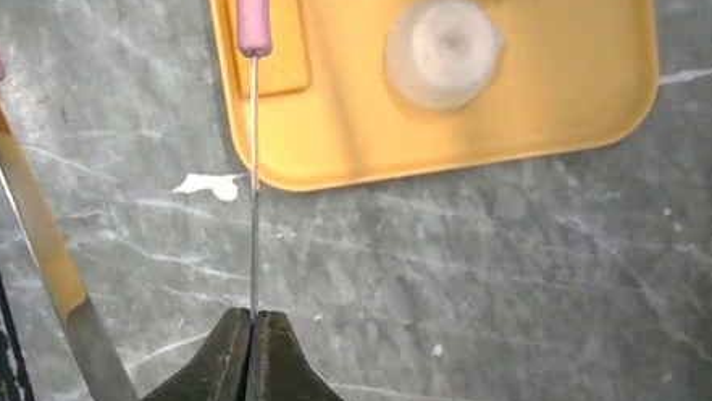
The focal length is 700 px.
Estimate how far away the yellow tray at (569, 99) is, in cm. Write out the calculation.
Physical span ≈ 18.0 cm
Edge pixels: (304, 21), (654, 21)
Span in the image = 654 − 304 = 350 px
Distance = focal length × physical span / span in the image = 700 × 18.0 / 350 = 36.0 cm
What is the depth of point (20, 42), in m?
0.363
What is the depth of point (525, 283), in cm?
38.3
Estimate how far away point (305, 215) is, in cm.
37.7
